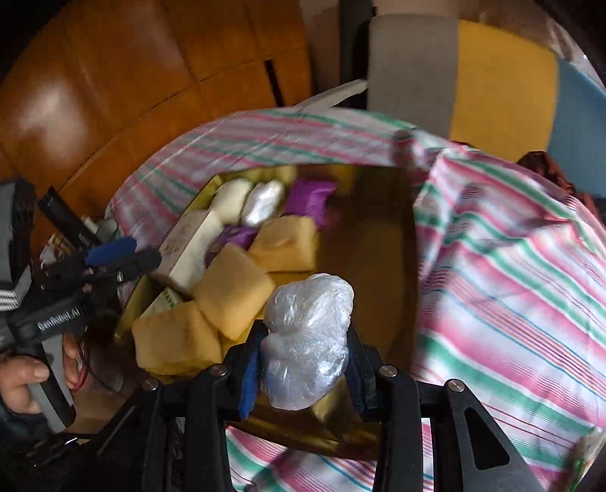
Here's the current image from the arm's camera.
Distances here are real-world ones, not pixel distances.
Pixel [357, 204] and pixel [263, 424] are 10.4in apart.
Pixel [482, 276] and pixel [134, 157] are 40.8in apart.
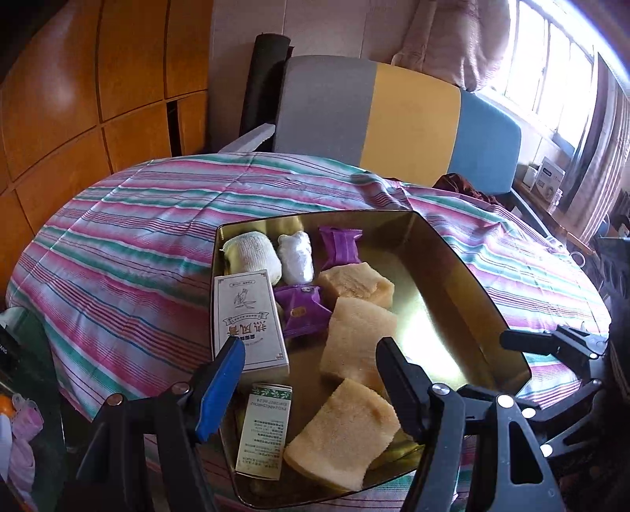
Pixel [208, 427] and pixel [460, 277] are 11.5in apart.
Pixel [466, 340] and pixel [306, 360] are 7.4in apart.
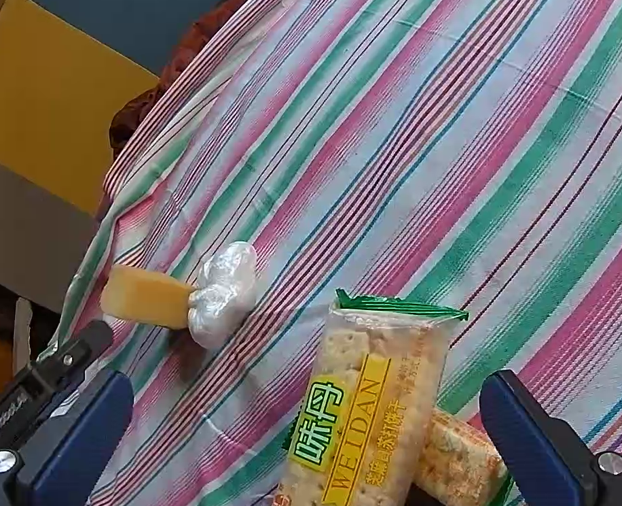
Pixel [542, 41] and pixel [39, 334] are 51.0in apart.
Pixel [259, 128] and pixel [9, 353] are 61.5in apart.
